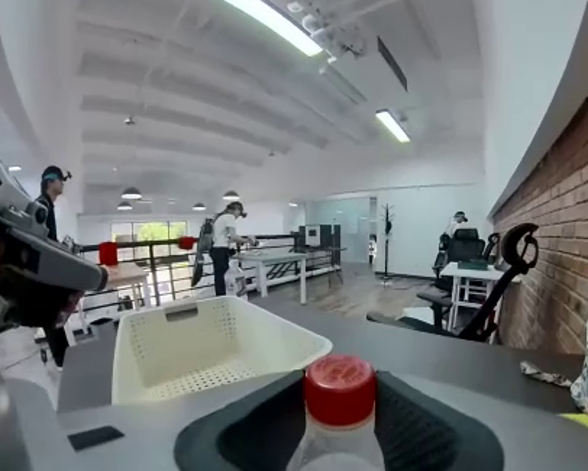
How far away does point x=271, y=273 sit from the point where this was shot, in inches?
Approximately 198.0 in
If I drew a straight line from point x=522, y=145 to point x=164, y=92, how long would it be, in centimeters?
Approximately 464.5 cm
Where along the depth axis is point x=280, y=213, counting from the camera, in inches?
Approximately 255.1 in
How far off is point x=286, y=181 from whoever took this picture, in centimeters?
Approximately 663.1 cm
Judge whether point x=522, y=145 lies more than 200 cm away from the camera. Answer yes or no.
No
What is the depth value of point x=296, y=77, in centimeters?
Approximately 315.5 cm
